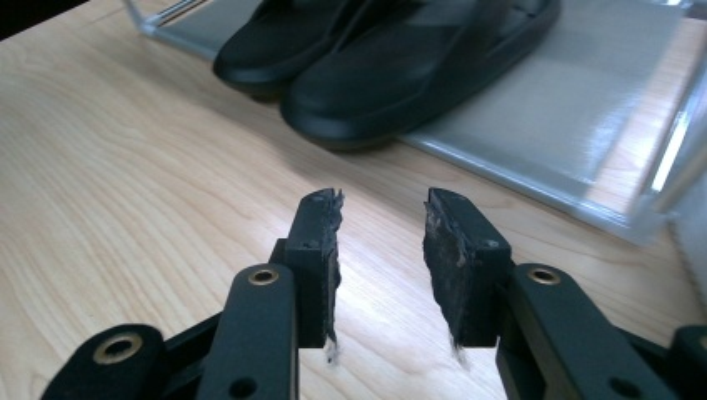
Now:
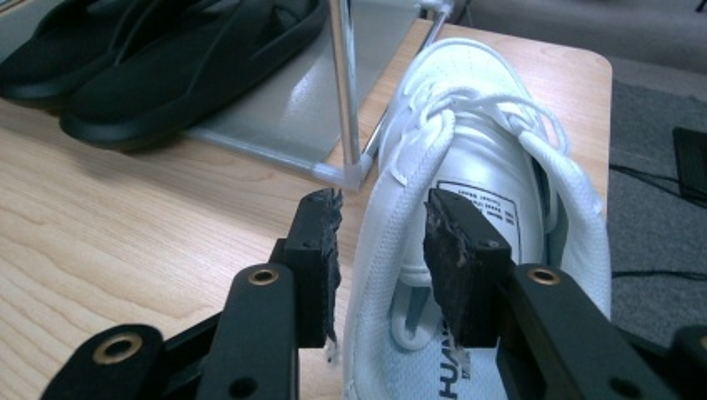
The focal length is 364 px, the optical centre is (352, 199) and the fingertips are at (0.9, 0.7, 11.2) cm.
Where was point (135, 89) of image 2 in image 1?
[358, 81]
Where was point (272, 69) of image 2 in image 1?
[501, 71]
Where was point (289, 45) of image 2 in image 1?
[522, 45]
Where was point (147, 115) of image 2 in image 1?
[374, 113]
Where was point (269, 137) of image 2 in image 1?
[505, 155]
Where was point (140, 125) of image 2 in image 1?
[364, 124]
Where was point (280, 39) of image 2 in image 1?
[514, 38]
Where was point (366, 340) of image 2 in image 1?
out of view
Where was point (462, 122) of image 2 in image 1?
out of view
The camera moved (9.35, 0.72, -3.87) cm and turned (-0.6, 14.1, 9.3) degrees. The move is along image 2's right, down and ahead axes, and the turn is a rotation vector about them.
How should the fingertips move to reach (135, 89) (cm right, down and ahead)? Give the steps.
Same point in image 1: (358, 81)
Lens distortion: small
With the camera's turn undone = (358, 81) rotated by (0.6, -14.1, -9.3) degrees = (247, 81)
Shift in x = 247 − 135 = 112 px
Pixels from centre = 247 − 352 = -105 px
Depth = (focal length × move right − pixels from centre × move ahead) ÷ shift = (364 × 9.35 − (-105) × (-3.87)) ÷ 112 = (3403.4 − 406.35) ÷ 112 = 2997.05 ÷ 112 = 26.8 cm
Right of the camera ≈ -16.2 cm
Down from the camera ≈ -8.2 cm
Offset = (right, down, depth) − fingertips = (-16.2, -8.2, 26.8) − (0.9, 0.7, 11.2) = (-17.1, -8.9, 15.6) cm
If I closed now, would that point be between the fingertips? no
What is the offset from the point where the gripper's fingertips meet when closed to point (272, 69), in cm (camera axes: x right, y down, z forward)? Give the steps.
Same point in image 1: (501, 71)
Lens distortion: small
With the camera's turn undone = (501, 71) rotated by (0.6, -14.1, -9.3) degrees = (384, 60)
Shift in x = 384 − 272 = 112 px
Pixels from centre = 384 − 352 = 32 px
Depth = (focal length × move right − pixels from centre × move ahead) ÷ shift = (364 × 9.35 − 32 × (-3.87)) ÷ 112 = (3403.4 − (-123.84)) ÷ 112 = 3527.24 ÷ 112 = 31.5 cm
Right of the camera = (x − centre x) × depth ÷ focal length = (272 − 352) × 31.5 ÷ 364 = -6.9 cm
Down from the camera = (y − centre y) × depth ÷ focal length = (69 − 199) × 31.5 ÷ 364 = -11.2 cm
Offset = (right, down, depth) − fingertips = (-6.9, -11.2, 31.5) − (0.9, 0.7, 11.2) = (-7.8, -11.9, 20.3) cm
If I closed now, would that point be between the fingertips? no
